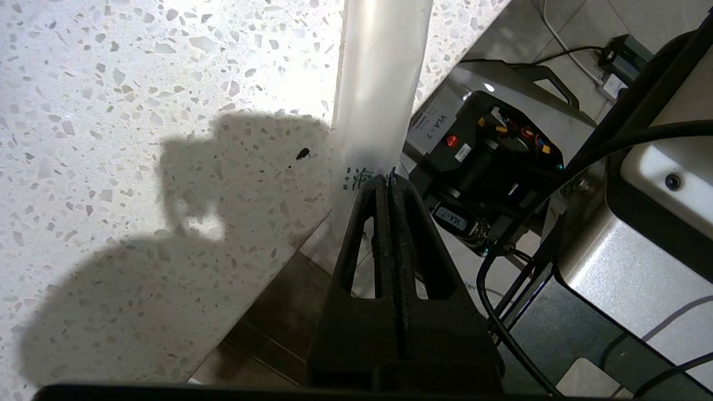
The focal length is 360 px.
| distance from camera to the spot at (543, 43) (cm) | 104.8 |
| the spot at (197, 146) depth (cm) | 14.7 |
| nearest pick (the spot at (202, 27), the spot at (666, 18)) | spot at (202, 27) |
| sensor-to-spot at (464, 210) distance (cm) | 87.4 |
| the spot at (322, 86) distance from viewpoint (cm) | 15.2 |
| distance from camera to the spot at (572, 345) (cm) | 22.1 |
| Euclidean distance the spot at (572, 345) to the spot at (322, 86) (cm) | 21.2 |
| line length the spot at (464, 210) to the spot at (197, 146) (cm) | 79.7 |
